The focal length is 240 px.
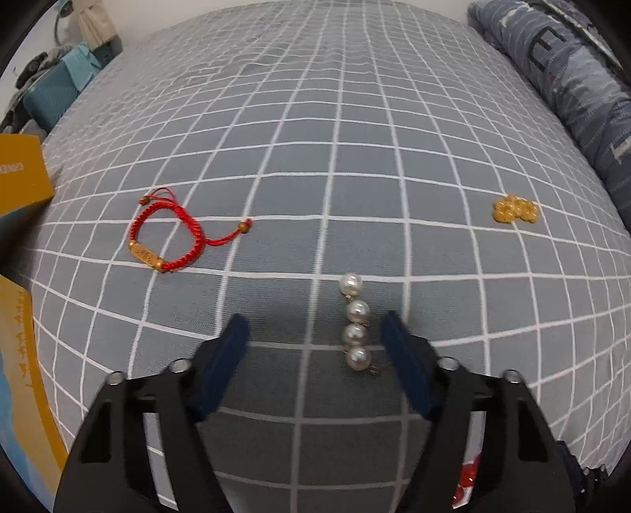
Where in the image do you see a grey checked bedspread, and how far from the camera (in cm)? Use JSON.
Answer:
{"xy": [316, 158], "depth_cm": 16.7}

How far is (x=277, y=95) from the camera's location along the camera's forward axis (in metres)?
0.221

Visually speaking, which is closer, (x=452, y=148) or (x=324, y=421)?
(x=324, y=421)

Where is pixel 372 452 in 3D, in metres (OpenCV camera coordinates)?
(0.027, 0.089, 0.083)

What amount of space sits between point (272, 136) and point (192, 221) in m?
0.099

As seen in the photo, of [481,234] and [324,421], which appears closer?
[324,421]

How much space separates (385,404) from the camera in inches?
3.69

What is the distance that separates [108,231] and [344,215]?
188 millimetres

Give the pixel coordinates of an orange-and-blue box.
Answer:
(20, 375)

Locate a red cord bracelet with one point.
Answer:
(168,241)

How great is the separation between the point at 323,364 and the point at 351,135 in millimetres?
171

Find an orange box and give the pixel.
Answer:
[22,174]

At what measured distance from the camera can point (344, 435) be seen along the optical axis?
88 mm

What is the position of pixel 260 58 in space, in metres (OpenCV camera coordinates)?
(-0.087, -0.327, 0.289)

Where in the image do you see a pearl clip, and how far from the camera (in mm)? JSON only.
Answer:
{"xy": [356, 328], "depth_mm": 106}

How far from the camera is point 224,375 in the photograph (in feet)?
0.251

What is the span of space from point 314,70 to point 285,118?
5.56 inches

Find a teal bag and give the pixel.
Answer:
[51,95]

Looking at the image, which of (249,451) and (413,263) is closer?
(249,451)

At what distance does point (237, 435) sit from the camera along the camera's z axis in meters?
0.088

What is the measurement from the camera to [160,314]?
0.380 feet

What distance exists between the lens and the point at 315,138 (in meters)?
0.179

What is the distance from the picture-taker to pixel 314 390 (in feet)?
0.323
